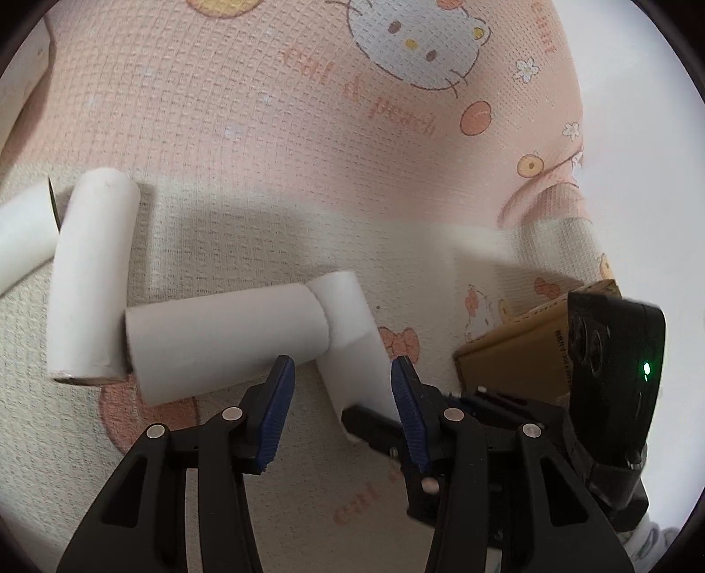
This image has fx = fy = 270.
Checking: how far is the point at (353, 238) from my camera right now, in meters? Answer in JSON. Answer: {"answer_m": 0.242}
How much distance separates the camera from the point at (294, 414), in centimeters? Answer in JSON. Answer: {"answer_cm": 14.8}
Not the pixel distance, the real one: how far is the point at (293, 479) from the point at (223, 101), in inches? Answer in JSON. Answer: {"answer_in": 10.5}
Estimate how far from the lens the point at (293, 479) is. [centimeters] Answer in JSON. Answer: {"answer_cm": 12.9}
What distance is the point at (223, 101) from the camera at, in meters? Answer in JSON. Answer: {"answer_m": 0.154}
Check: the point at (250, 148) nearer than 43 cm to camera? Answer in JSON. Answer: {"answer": true}
